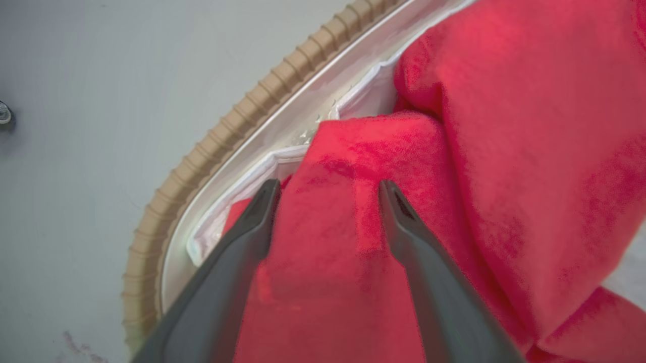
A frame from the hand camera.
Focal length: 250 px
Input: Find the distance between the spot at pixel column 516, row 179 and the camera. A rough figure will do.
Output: 9 cm
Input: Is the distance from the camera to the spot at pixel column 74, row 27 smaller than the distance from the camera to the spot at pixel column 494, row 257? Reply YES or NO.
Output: NO
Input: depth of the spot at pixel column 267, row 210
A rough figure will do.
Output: 8 cm
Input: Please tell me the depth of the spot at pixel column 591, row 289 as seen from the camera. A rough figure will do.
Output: 8 cm
